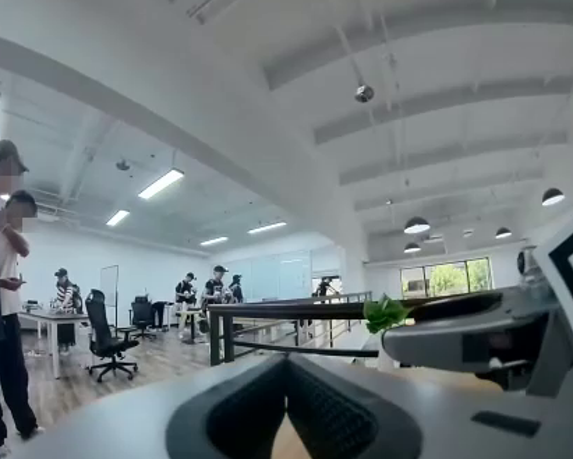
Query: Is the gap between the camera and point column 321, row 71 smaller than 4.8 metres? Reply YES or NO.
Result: YES
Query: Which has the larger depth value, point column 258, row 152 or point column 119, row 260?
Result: point column 119, row 260
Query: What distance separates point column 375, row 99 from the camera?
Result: 2.86 metres
